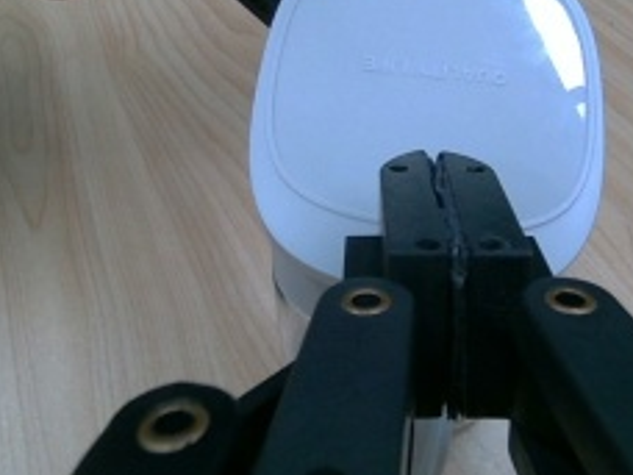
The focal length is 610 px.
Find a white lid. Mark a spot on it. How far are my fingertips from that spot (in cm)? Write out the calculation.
Where the fingertips would meet: pixel (429, 195), depth ~ 11.2 cm
White lid: pixel (428, 54), depth ~ 12.9 cm
Forward = object depth - fingertip depth = 12.9 - 11.2 = 1.7 cm
Right of the fingertips ~ 0.1 cm
Down from the fingertips ~ -2.9 cm
Total distance = sqrt(forward**2 + right**2 + down**2) = sqrt(1.7**2 + 0.1**2 + (-2.9)**2) = 3.4 cm
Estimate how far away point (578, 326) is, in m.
0.065
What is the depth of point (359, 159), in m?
0.119
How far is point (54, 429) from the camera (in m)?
0.195
